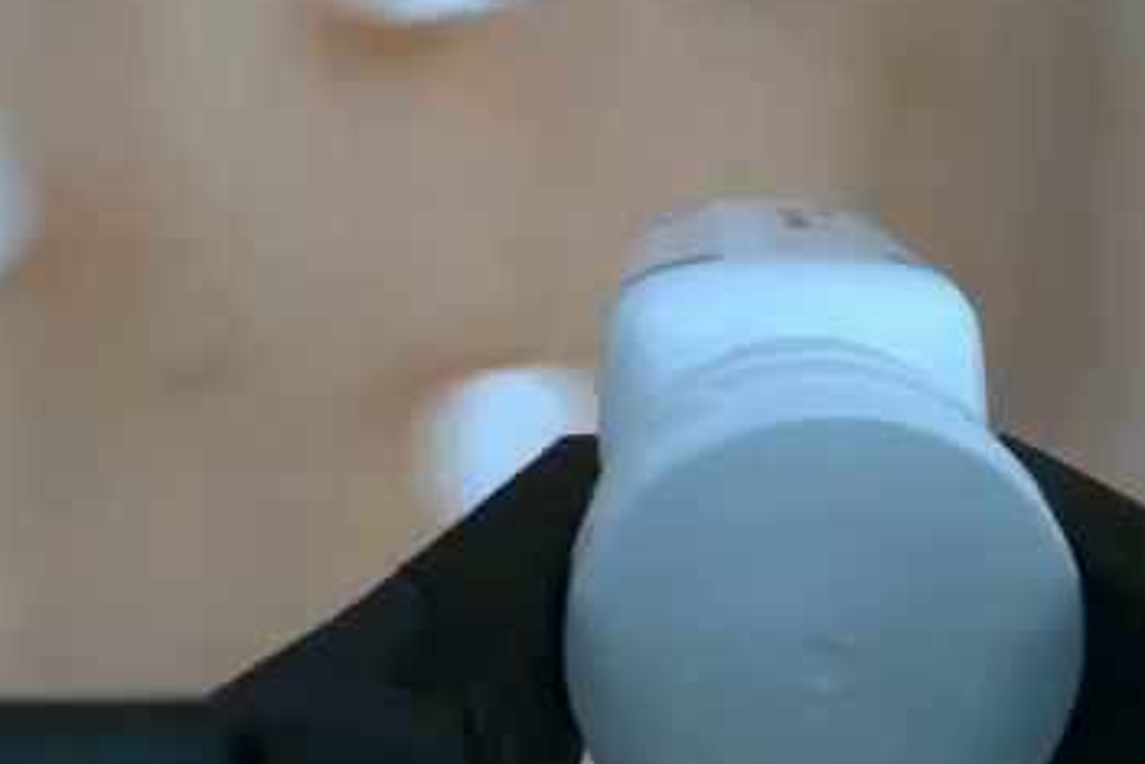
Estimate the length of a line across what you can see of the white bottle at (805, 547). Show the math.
Real size ~ 3.7 cm
Edges: (584, 518), (1079, 583)
Apparent size = sqrt((1079 - 584)**2 + (583 - 518)**2) = 499 px
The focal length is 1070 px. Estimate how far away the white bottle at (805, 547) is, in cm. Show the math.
Distance = focal length * real size / apparent size = 1070 * 3.7 / 499 = 7.9 cm
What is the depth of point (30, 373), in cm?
30.7
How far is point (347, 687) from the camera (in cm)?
6.1
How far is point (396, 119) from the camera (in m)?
0.349
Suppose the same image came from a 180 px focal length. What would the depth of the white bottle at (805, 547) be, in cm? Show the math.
Distance = focal length * real size / apparent size = 180 * 3.7 / 499 = 1.3 cm
